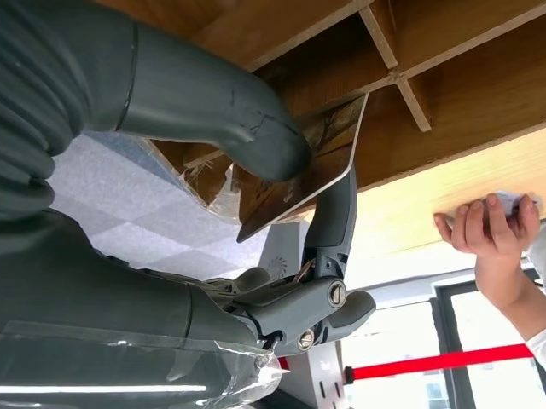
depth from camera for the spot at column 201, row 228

2.2 m

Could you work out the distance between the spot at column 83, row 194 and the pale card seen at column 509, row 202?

1.9 m

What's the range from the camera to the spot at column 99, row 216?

2.1 m

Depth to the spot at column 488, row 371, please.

2.9 m

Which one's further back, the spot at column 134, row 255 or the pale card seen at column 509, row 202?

the spot at column 134, row 255

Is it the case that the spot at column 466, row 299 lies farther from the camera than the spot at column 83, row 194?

yes

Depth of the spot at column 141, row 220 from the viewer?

2.1 m

